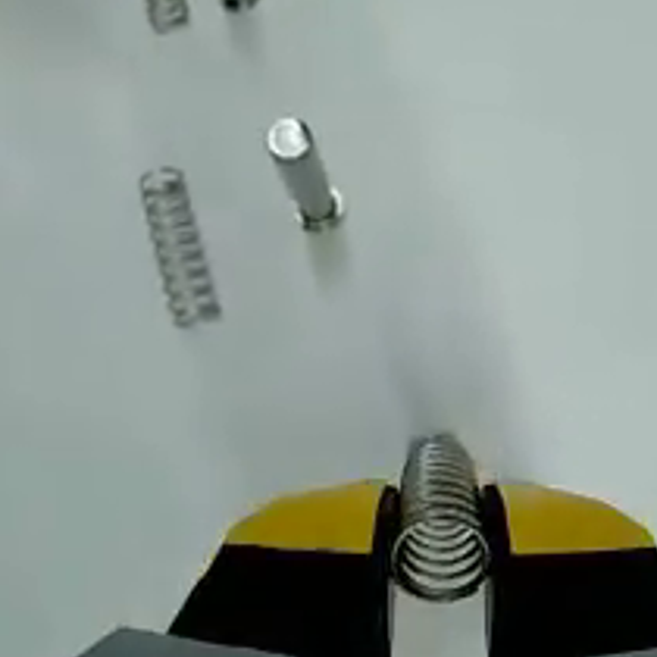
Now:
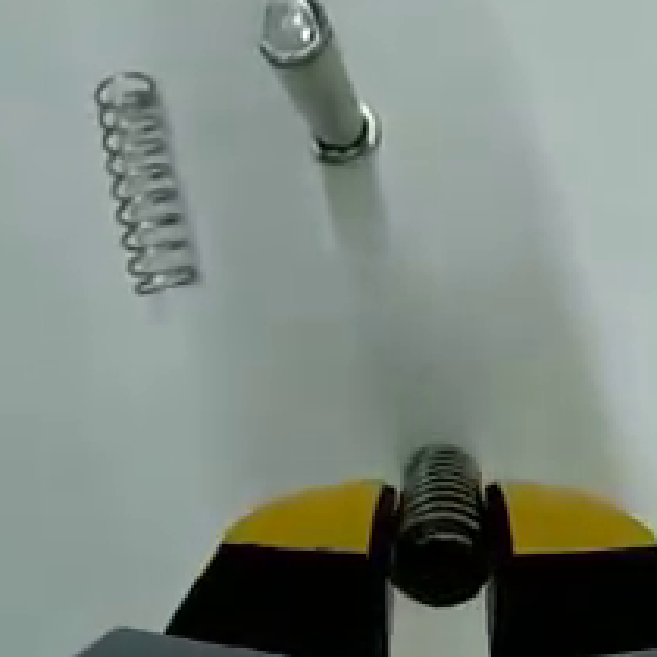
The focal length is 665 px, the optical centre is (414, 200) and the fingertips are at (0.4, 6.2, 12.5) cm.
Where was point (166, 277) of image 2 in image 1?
[196, 312]
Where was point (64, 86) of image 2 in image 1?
[109, 172]
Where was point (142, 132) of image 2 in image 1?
[174, 210]
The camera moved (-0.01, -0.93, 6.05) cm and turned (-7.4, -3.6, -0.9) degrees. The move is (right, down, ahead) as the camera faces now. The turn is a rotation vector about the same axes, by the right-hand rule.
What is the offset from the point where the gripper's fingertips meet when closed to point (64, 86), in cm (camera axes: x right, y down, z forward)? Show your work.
Match in image 1: (109, 172)
Lens distortion: too large to triangulate
Depth ~ 15.9 cm
Right of the camera ~ -9.4 cm
Down from the camera ~ -3.1 cm
Offset = (right, down, depth) - fingertips = (-9.4, -3.1, 15.9) - (0.4, 6.2, 12.5) = (-9.8, -9.3, 3.4) cm
Between the fingers? no
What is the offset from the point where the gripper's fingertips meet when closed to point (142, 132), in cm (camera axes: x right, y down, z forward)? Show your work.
Match in image 1: (174, 210)
Lens distortion: large, but it mostly cancels out here
With the camera's turn undone = (174, 210) rotated by (7.4, 3.6, 0.9) degrees = (219, 121)
Shift in x = 219 - 142 = 77 px
Pixels from centre = 219 - 414 = -195 px
Depth = (focal length * move right - pixels from centre * move ahead) / shift = (665 * (-0.01) - (-195) * 6.05) / 77 = (-6.65 - (-1179.75)) / 77 = 1173.1 / 77 = 15.2 cm
Right of the camera ~ -6.7 cm
Down from the camera ~ -1.6 cm
Offset = (right, down, depth) - fingertips = (-6.7, -1.6, 15.2) - (0.4, 6.2, 12.5) = (-7.1, -7.8, 2.7) cm
Between the fingers? no
